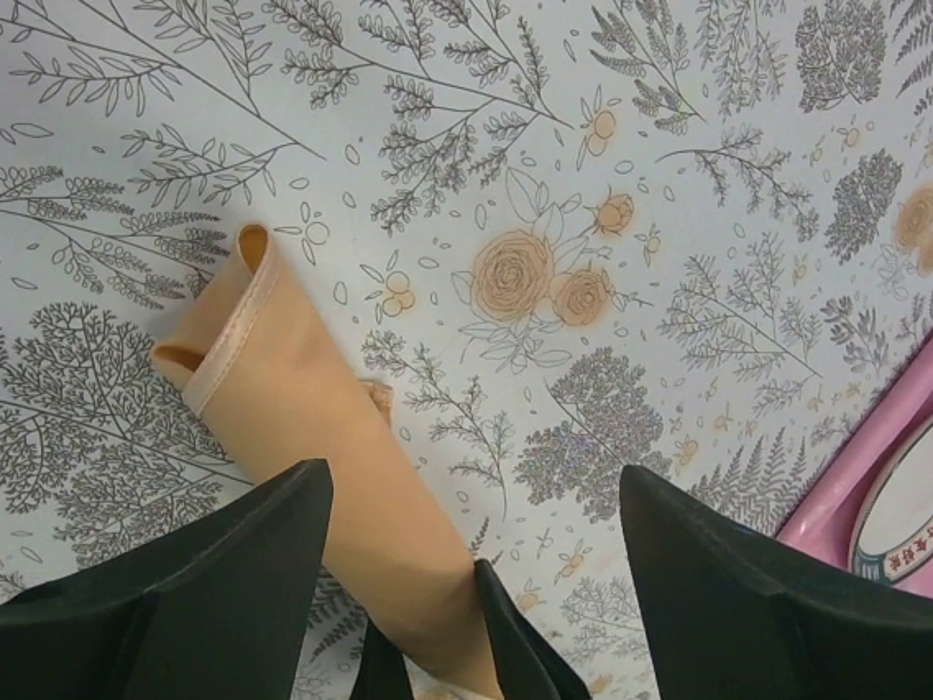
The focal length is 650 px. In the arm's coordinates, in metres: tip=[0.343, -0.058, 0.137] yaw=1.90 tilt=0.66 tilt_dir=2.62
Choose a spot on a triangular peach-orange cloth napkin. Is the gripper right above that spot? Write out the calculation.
Triangular peach-orange cloth napkin: at (266, 414)
Going straight down, the gripper lands at: (317, 325)
Error right in the picture ≈ -0.029 m
Error up in the picture ≈ -0.011 m
Picture right, in the arm's axes = (cos(yaw), sin(yaw)) = (cos(1.90), sin(1.90)) = (-0.323, 0.946)
Picture up, in the arm's axes = (-sin(yaw), cos(yaw)) = (-0.946, -0.323)
Move = error right · picture right + error up · picture up = -0.029 · (-0.323, 0.946) + (-0.011) · (-0.946, -0.323) = (0.020, -0.024) m
New position = tip + move = (0.343, -0.058) + (0.020, -0.024) = (0.363, -0.082) m
Distance to move = √(0.020² + (-0.024)²) = 0.031 m
Lined up (within 0.02 m)? 0.031 ≥ 0.02, so no
